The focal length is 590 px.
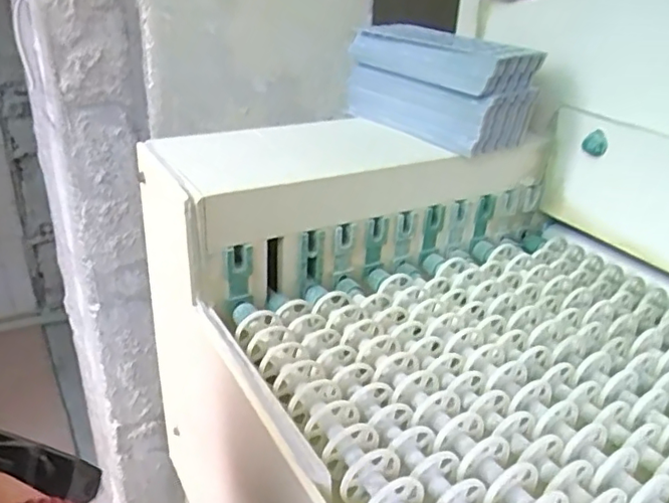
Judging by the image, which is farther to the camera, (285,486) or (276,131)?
(276,131)

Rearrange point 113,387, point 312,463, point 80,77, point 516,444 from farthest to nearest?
point 113,387 → point 80,77 → point 516,444 → point 312,463

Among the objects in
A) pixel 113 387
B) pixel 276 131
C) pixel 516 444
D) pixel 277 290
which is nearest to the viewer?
pixel 516 444

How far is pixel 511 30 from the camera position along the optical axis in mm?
698

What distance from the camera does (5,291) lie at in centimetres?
197.7

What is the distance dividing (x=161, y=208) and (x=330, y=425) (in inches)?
11.03

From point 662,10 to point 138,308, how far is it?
79.7 cm

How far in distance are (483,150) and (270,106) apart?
38.4 centimetres

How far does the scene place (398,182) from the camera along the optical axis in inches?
21.48

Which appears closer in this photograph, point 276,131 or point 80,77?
point 276,131

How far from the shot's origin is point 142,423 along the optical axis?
101.9cm

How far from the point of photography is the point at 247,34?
0.849m

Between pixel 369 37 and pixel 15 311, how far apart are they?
1.811m

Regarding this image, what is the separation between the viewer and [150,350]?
0.964 metres

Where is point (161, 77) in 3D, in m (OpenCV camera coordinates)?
(-0.227, -0.227, 0.775)

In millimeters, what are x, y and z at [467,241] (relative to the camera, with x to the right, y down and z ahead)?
(142, -10, 633)

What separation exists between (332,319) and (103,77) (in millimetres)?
481

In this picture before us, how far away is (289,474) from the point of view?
14.20 inches

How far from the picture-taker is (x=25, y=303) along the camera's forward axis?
6.603 feet

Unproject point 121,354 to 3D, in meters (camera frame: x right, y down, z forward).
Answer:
(-0.336, 0.162, 0.932)

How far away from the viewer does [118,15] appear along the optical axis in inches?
29.21

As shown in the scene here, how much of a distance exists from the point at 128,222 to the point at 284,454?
572 mm
